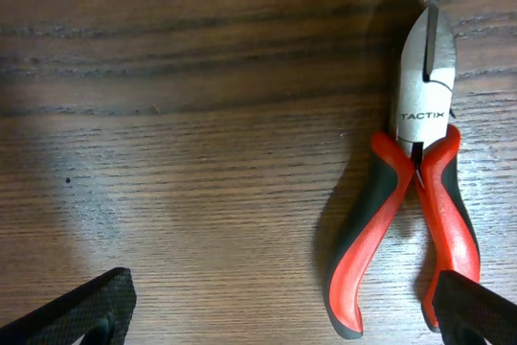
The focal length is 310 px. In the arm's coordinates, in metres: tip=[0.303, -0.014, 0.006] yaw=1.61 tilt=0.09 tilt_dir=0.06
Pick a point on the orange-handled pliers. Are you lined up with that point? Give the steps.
Orange-handled pliers: pixel (415, 151)
Going straight down, the gripper lands at: (283, 246)
Error right in the image ~ 0.034 m
Error up in the image ~ 0.043 m
Image right, in the arm's axes = (cos(yaw), sin(yaw)) = (cos(1.61), sin(1.61)) = (-0.039, 0.999)
Image up, in the arm's axes = (-sin(yaw), cos(yaw)) = (-0.999, -0.039)
Move = error right * image right + error up * image up = 0.034 * (-0.039, 0.999) + 0.043 * (-0.999, -0.039) = (-0.044, 0.032) m
New position = tip + move = (0.303, -0.014) + (-0.044, 0.032) = (0.259, 0.018) m
Length of the move = sqrt((-0.044)**2 + 0.032**2) = 0.054 m
Lined up (within 0.02 m)? 0.054 >= 0.02, so no
